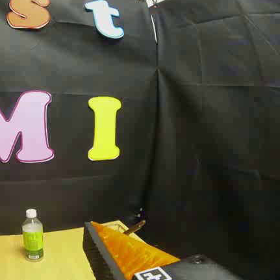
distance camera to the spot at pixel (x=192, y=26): 95.0 centimeters
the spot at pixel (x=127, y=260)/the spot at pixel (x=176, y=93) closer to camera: The spot at pixel (x=127, y=260)
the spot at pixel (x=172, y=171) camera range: 102.4 centimeters
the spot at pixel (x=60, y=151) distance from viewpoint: 78.2 centimeters
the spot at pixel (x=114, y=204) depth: 96.2 centimeters
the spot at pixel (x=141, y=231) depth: 107.8 centimeters
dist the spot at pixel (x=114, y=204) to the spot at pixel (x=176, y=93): 66.5 centimeters
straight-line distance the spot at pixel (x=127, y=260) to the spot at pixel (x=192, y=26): 116.4 centimeters
